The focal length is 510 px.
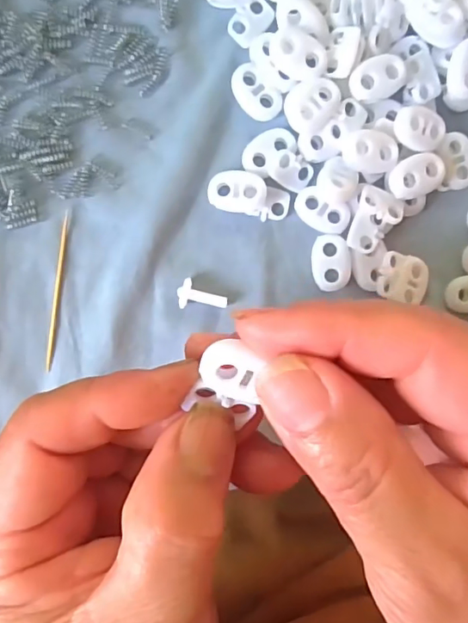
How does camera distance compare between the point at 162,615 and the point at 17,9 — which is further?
the point at 17,9

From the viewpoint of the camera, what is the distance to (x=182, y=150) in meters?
0.195

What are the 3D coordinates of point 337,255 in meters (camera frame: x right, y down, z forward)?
(0.040, -0.022, 0.200)

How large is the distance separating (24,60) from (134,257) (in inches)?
3.26

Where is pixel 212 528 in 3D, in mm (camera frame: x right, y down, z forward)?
(-5, 50, 116)

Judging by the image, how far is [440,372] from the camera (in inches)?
4.13

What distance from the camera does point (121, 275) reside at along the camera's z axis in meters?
0.194

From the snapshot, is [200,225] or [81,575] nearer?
[81,575]

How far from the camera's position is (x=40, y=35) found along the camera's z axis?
18.7cm

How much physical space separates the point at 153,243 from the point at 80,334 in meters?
0.045

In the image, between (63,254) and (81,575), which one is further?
(63,254)

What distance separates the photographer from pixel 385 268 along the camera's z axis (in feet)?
0.657

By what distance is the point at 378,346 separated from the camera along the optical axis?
10.8 centimetres

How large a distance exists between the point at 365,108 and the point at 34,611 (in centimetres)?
19.4

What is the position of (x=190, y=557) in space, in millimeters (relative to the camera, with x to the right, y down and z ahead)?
(-10, 54, 112)

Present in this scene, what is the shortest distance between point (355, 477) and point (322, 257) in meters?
0.111

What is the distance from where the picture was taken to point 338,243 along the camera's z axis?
0.200 metres

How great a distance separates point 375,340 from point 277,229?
10.5cm

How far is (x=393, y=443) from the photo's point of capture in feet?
0.356

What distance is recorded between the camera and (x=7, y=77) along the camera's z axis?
188 millimetres

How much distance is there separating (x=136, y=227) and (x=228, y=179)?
40mm
